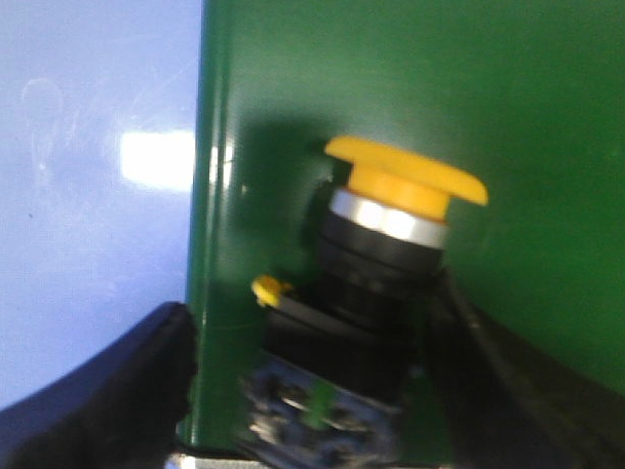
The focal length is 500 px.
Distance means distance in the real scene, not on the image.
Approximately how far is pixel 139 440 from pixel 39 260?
15.7 centimetres

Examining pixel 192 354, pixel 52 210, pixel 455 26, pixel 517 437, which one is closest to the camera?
pixel 517 437

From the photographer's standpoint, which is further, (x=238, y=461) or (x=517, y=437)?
(x=238, y=461)

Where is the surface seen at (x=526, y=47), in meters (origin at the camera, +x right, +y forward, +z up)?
(0.055, 0.129, 0.048)

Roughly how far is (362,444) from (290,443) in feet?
0.051

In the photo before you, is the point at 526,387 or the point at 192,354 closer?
the point at 526,387

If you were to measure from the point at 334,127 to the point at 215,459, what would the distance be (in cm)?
9.8

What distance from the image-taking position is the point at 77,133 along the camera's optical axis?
191mm

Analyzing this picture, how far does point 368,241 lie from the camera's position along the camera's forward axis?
0.109 m

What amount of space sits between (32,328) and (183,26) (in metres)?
0.134

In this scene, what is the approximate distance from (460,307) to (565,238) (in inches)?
2.09

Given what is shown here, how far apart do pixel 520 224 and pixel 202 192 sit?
0.086 metres

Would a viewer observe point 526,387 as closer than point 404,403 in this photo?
Yes

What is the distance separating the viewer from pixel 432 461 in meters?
0.148

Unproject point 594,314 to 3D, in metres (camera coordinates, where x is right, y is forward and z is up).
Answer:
(0.078, 0.142, -0.022)

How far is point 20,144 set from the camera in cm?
19.2

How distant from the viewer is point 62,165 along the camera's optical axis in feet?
0.635

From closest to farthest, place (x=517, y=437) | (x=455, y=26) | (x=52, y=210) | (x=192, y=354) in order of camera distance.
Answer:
(x=517, y=437) → (x=192, y=354) → (x=455, y=26) → (x=52, y=210)

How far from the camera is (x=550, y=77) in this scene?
13.1cm

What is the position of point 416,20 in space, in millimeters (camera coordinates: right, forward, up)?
(26, 128, 55)

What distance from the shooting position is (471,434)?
0.085 metres

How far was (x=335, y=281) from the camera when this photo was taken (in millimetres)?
114

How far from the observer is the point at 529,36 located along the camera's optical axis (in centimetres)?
12.9
